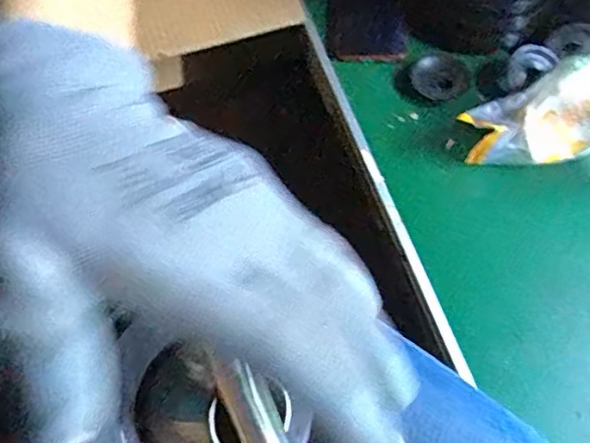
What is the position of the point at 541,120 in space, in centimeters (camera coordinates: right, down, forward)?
(22.6, -9.3, 52.4)

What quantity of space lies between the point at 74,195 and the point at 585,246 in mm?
480

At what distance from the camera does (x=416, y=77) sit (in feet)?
1.976

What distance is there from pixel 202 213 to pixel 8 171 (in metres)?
0.060

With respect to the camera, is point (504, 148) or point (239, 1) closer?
point (504, 148)

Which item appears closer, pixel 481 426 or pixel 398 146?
pixel 481 426

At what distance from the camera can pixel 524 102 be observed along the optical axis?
0.525 metres

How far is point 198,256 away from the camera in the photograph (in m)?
0.178

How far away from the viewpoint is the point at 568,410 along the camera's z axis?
1.481 ft

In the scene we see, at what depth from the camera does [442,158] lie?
0.577 metres

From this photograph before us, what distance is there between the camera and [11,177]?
182 mm

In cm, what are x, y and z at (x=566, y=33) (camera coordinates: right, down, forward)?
(28.3, -19.6, 59.4)

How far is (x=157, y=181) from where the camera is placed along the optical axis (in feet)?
0.621

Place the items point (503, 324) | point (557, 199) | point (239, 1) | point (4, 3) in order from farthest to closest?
point (239, 1), point (557, 199), point (503, 324), point (4, 3)

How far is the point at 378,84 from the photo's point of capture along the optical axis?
618mm

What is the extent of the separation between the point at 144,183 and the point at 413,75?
47.1 centimetres

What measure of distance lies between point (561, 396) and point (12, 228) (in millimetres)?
434

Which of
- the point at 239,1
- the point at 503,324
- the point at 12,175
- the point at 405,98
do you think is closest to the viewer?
the point at 12,175

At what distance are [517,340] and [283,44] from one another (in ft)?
1.341

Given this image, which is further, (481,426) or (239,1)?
(239,1)

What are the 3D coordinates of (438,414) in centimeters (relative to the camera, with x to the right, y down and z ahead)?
(8.2, 10.9, 32.7)

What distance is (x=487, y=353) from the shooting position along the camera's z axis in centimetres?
48.5

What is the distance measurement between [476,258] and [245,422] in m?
0.355
